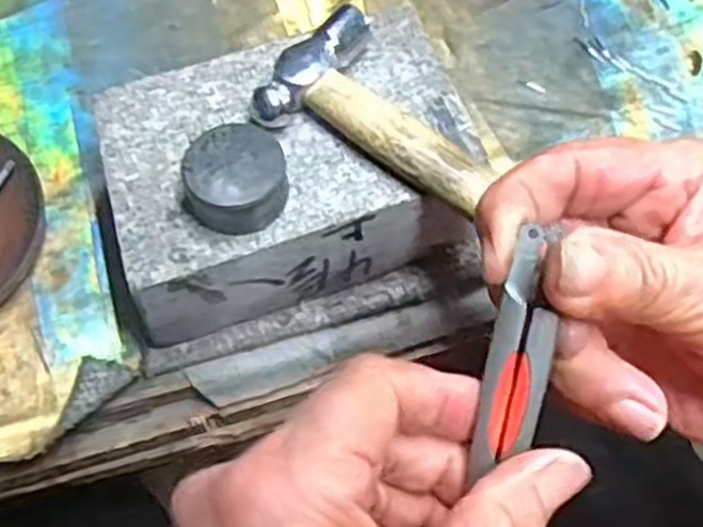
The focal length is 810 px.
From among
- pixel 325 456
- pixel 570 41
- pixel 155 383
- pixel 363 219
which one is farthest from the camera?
pixel 570 41

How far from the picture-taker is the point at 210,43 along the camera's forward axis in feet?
1.38

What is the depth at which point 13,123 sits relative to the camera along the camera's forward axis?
0.39 meters

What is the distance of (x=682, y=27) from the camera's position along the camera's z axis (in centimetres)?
42.6

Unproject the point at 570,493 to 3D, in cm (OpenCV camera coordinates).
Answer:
(5.1, 5.4, 19.2)

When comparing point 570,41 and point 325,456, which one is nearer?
point 325,456

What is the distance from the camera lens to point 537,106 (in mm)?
406

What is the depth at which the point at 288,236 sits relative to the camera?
303mm

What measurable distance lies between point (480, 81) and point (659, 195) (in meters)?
0.21

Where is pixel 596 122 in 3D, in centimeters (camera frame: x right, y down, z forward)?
(11.9, -6.9, 40.0)

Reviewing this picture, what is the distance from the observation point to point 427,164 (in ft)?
0.98

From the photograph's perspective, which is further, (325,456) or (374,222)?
(374,222)

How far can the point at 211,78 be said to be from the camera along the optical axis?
0.34m

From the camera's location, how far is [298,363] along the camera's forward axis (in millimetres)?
347

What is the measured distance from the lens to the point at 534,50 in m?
0.42

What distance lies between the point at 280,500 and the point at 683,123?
317mm

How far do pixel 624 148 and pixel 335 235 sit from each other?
125 mm

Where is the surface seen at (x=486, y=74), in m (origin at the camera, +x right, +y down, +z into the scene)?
(0.069, -0.097, 0.416)

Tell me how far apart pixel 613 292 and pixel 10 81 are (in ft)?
1.08

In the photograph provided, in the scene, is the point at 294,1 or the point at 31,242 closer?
the point at 31,242

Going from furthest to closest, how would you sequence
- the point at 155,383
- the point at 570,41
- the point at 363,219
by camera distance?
the point at 570,41 → the point at 155,383 → the point at 363,219

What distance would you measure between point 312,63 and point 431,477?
6.96 inches

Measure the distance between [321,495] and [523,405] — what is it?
6.4cm
